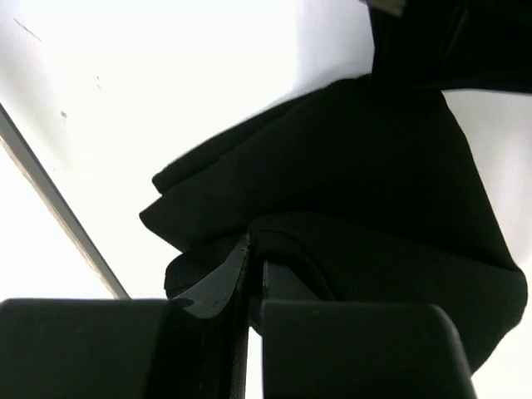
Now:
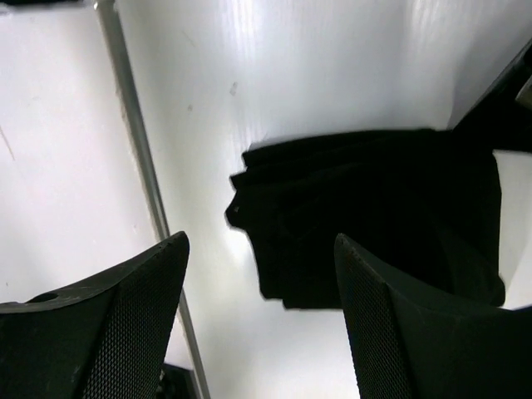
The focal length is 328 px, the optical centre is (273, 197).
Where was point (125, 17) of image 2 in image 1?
out of view
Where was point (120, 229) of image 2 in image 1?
[51, 260]
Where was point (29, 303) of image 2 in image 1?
on the gripper
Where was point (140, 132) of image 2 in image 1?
[25, 152]
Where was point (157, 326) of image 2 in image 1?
on the gripper
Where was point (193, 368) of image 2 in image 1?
hidden
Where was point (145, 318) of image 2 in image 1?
on the gripper
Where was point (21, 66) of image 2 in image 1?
out of view
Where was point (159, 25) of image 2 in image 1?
out of view
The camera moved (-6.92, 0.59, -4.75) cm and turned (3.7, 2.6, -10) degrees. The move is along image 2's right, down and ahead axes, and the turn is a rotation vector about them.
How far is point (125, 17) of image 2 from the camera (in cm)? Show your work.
Match in image 1: out of view, so can't triangulate
Depth by eye ≈ 23.1 cm
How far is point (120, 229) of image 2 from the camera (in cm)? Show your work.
Match in image 1: (51, 260)
Lens distortion: small
With the camera's turn undone = (51, 260) rotated by (-3.7, -2.6, 10) degrees = (16, 242)
Parallax in x = 16 − 120 = -104 px
Pixels from centre = 16 − 273 = -257 px
Depth = (focal length × move right − pixels from centre × move ahead) ÷ parallax = (328 × (-6.92) − (-257) × (-4.75)) ÷ (-104) = (-2269.76 − 1220.75) ÷ (-104) = -3490.51 ÷ (-104) = 33.6 cm
